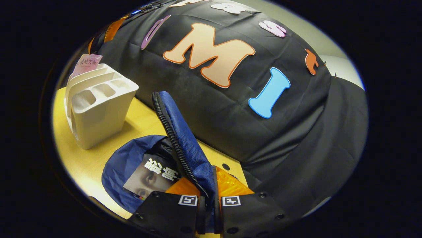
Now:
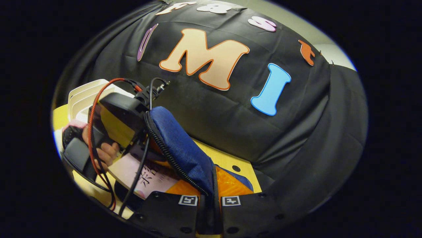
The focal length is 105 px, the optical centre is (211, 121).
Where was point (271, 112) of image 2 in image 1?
[266, 114]
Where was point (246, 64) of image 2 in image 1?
[249, 65]
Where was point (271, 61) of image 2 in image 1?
[274, 66]
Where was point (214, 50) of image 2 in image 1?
[220, 47]
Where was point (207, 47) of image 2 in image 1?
[214, 44]
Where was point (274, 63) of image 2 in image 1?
[276, 67]
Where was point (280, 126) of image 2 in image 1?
[273, 129]
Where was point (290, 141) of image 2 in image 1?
[281, 145]
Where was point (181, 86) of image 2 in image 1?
[181, 78]
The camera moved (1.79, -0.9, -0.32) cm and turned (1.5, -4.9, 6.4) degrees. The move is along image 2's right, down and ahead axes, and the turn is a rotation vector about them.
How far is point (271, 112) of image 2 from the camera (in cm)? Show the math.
In image 1: (266, 114)
Lens distortion: too large to triangulate
Depth by eye ≈ 47.7 cm
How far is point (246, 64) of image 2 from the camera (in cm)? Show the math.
In image 1: (249, 65)
Lens distortion: too large to triangulate
Depth by eye ≈ 40.4 cm
